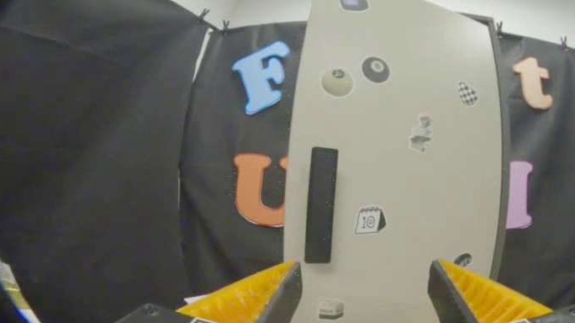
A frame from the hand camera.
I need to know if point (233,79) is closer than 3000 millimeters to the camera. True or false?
True.
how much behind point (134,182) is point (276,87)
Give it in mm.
167
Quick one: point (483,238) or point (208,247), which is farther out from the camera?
point (208,247)
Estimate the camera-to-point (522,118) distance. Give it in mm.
825
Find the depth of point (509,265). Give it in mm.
757
